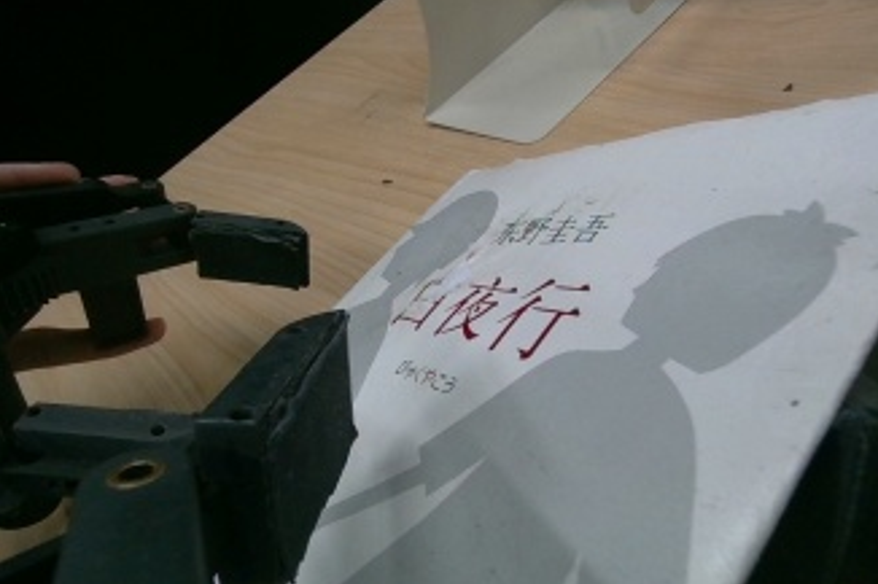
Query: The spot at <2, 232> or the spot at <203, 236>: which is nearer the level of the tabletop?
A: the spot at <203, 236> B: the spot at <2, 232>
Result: A
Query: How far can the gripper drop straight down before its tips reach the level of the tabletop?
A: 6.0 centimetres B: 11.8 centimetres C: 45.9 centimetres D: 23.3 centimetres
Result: A
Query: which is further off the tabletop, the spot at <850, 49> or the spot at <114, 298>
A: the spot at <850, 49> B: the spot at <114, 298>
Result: B
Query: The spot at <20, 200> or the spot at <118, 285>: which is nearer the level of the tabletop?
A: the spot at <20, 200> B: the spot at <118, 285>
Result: B
